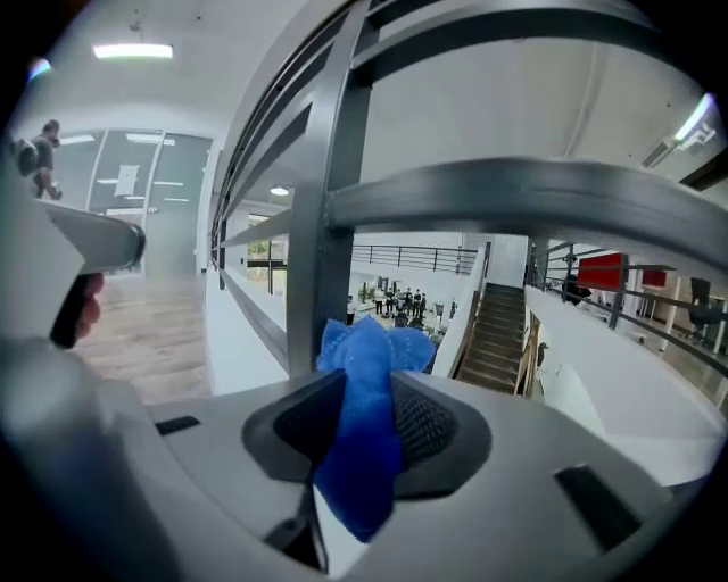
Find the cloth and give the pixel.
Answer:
(362, 438)

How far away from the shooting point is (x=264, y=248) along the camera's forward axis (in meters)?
5.781

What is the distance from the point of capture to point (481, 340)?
132.50 inches

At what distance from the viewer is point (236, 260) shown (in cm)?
490.0

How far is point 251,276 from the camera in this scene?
220.44 inches

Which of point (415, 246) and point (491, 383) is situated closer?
point (491, 383)

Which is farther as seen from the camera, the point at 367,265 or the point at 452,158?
the point at 367,265

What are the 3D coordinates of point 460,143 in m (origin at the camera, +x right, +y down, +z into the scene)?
(2.260, -3.502, 3.151)

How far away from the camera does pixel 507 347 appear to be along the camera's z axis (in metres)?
2.984

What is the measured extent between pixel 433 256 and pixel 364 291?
5.157m

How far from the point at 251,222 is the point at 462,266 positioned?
7630mm

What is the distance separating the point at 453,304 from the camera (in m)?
5.353

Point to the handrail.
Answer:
(512, 199)

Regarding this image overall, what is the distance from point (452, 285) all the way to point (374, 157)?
4.721 meters

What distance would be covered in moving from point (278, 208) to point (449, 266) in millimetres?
6324

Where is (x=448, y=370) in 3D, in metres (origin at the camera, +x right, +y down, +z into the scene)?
(1.340, 1.406, 2.507)

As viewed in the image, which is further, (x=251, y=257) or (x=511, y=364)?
(x=251, y=257)

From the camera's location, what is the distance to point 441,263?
5.788m

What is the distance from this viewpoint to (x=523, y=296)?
3.678 meters
